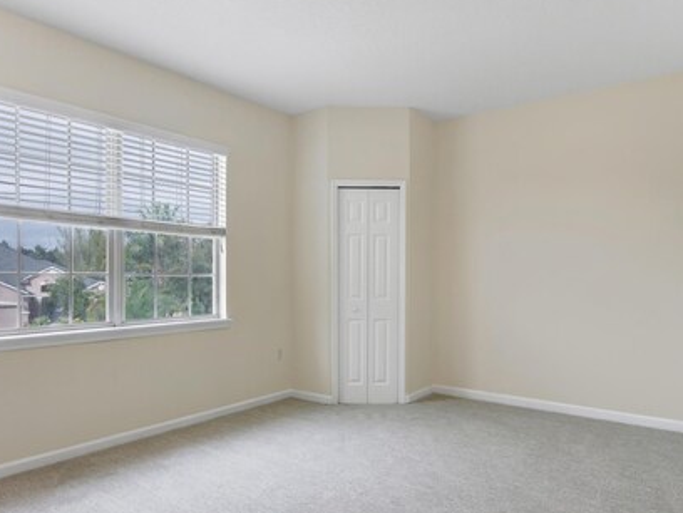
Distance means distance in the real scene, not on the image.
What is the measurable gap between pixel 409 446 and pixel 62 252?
275 cm

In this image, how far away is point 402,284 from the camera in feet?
16.1

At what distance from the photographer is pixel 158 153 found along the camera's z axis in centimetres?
406

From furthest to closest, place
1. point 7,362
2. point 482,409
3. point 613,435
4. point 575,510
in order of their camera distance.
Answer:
point 482,409
point 613,435
point 7,362
point 575,510

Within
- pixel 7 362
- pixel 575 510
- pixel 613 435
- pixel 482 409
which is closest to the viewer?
pixel 575 510

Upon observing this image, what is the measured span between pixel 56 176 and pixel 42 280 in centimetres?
68

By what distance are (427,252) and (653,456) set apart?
262 centimetres

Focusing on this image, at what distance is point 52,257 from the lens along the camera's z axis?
3.44 meters

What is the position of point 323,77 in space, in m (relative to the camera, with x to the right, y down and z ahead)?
(-0.14, -1.43, 4.22)

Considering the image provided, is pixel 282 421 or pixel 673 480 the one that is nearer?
pixel 673 480

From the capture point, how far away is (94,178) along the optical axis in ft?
11.9

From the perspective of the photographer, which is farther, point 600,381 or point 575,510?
point 600,381

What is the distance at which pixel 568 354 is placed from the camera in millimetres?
4475

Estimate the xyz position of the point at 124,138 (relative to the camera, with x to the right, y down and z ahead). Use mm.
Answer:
(-1584, -858, 3830)

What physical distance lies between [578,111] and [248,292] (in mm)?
3340

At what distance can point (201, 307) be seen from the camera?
4420mm

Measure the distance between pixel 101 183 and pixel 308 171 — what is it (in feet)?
6.53

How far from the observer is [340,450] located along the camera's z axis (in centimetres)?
355

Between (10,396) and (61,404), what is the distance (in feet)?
1.05

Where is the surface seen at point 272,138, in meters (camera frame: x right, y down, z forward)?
(-0.67, -1.13, 5.03)

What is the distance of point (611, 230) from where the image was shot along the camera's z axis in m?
4.29

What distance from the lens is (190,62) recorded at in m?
3.94
